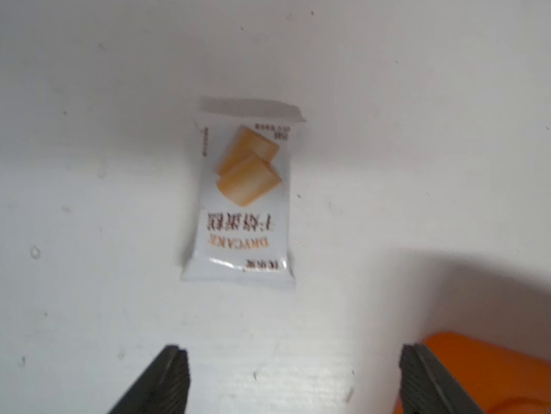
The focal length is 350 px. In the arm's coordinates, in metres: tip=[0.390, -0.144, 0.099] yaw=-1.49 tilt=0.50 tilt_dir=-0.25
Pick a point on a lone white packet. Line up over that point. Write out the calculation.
Lone white packet: at (243, 189)
Going straight down, the gripper lands at: (272, 276)
Offset right in the image: about -0.013 m
Offset up in the image: about 0.038 m
Image right, in the arm's axes = (cos(yaw), sin(yaw)) = (cos(-1.49), sin(-1.49)) = (0.081, -0.997)
Image up, in the arm's axes = (-sin(yaw), cos(yaw)) = (0.997, 0.081)
Move = offset right * image right + offset up * image up = -0.013 * (0.081, -0.997) + 0.038 * (0.997, 0.081) = (0.037, 0.016) m
Target = tip + move = (0.390, -0.144) + (0.037, 0.016) = (0.427, -0.128) m
Length of the move = sqrt(0.037^2 + 0.016^2) = 0.040 m
Lined up before the move (within 0.02 m)? 0.040 >= 0.02, so no
